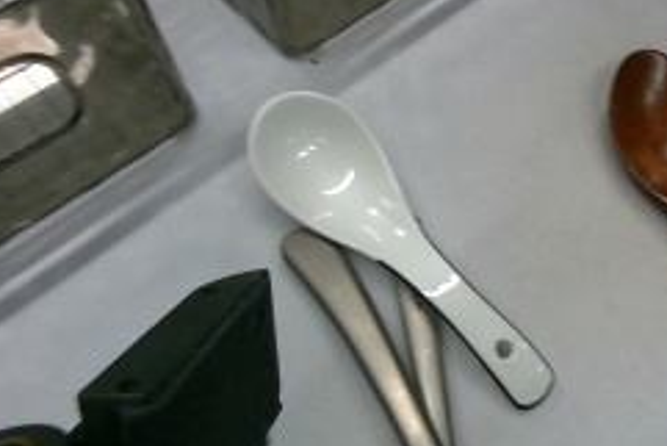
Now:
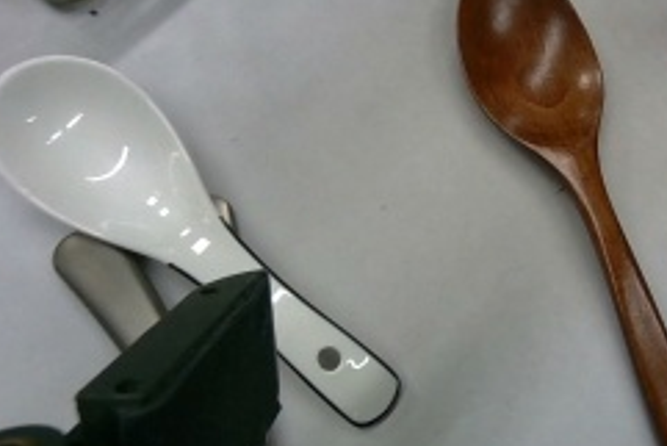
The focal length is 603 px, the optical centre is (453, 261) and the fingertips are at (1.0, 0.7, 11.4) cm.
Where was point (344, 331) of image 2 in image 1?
[516, 328]
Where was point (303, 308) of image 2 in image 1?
[485, 307]
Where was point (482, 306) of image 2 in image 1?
[620, 323]
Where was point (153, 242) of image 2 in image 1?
[368, 244]
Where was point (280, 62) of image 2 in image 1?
[461, 114]
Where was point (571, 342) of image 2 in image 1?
out of view
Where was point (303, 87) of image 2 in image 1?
[478, 135]
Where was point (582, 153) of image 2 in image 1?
out of view
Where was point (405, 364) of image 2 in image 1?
[557, 362]
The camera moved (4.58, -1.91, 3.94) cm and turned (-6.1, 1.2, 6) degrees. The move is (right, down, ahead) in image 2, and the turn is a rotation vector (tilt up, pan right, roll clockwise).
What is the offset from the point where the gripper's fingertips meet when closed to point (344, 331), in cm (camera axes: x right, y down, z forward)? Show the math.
In image 1: (516, 328)
Lens distortion: small
With the camera's turn undone = (516, 328) rotated by (6.1, -1.2, -6) degrees = (506, 257)
Shift in x = 506 - 344 = 162 px
Pixels from centre = 506 - 453 = 53 px
Depth = (focal length · move right - pixels from centre · move ahead) / shift = (603 · 4.58 - 53 · 3.94) / 162 = (2761.74 - 208.82) / 162 = 2552.92 / 162 = 15.8 cm
Right of the camera = (x - centre x) · depth / focal length = (344 - 453) · 15.8 / 603 = -2.9 cm
Down from the camera = (y - centre y) · depth / focal length = (331 - 261) · 15.8 / 603 = 1.8 cm
From the fingertips = (right, down, depth) - fingertips = (-2.9, 1.8, 15.8) - (1.0, 0.7, 11.4) = (-3.9, 1.1, 4.4) cm
Between the fingers? no
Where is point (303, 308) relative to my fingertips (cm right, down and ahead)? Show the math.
In image 1: (485, 307)
Lens distortion: small
With the camera's turn undone = (485, 307) rotated by (6.1, -1.2, -6) degrees = (474, 240)
Shift in x = 474 - 303 = 171 px
Pixels from centre = 474 - 453 = 21 px
Depth = (focal length · move right - pixels from centre · move ahead) / shift = (603 · 4.58 - 21 · 3.94) / 171 = (2761.74 - 82.74) / 171 = 2679 / 171 = 15.7 cm
Right of the camera = (x - centre x) · depth / focal length = (303 - 453) · 15.7 / 603 = -3.9 cm
Down from the camera = (y - centre y) · depth / focal length = (308 - 261) · 15.7 / 603 = 1.2 cm
From the fingertips = (right, down, depth) - fingertips = (-3.9, 1.2, 15.7) - (1.0, 0.7, 11.4) = (-4.9, 0.5, 4.3) cm
Between the fingers? no
